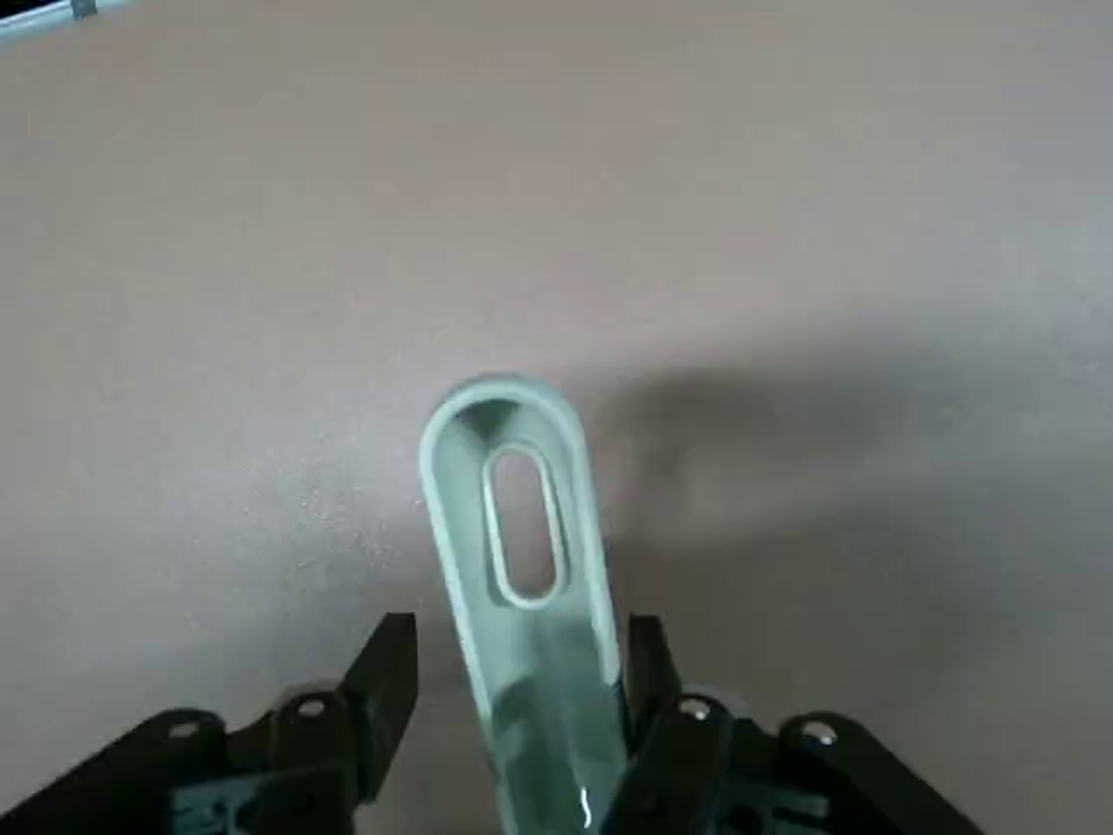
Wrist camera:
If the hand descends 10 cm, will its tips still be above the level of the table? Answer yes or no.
no
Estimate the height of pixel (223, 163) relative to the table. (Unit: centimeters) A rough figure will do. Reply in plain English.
It's 0 cm up.
